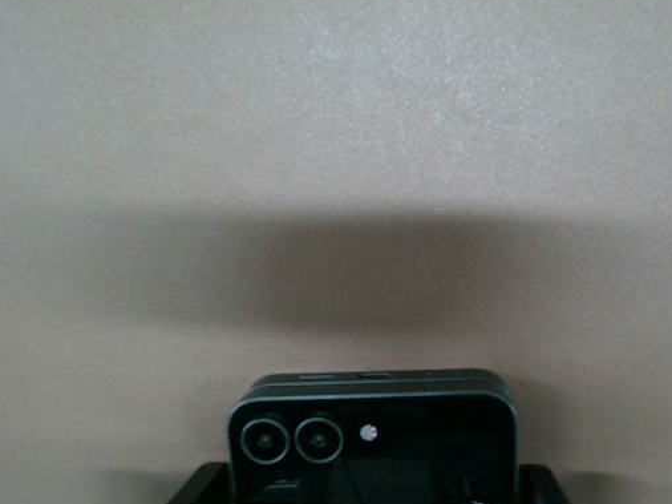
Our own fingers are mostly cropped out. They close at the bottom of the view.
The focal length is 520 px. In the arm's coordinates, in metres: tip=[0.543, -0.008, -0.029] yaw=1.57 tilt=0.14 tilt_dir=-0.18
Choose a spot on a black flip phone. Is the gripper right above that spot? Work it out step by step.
Black flip phone: at (375, 479)
Going straight down, the gripper lands at: (374, 479)
Gap right in the picture ≈ 0.004 m
Gap up in the picture ≈ 0.020 m
Picture right, in the arm's axes = (cos(yaw), sin(yaw)) = (cos(1.57), sin(1.57)) = (0.001, 1.000)
Picture up, in the arm's axes = (-sin(yaw), cos(yaw)) = (-1.000, 0.001)
Move = gap right · picture right + gap up · picture up = 0.004 · (0.001, 1.000) + 0.020 · (-1.000, 0.001) = (-0.020, 0.004) m
New position = tip + move = (0.543, -0.008) + (-0.020, 0.004) = (0.523, -0.004) m
Distance to move = √((-0.020)² + 0.004²) = 0.02040 m
Lined up (within 0.02 m)? 0.02040 ≥ 0.02, so no
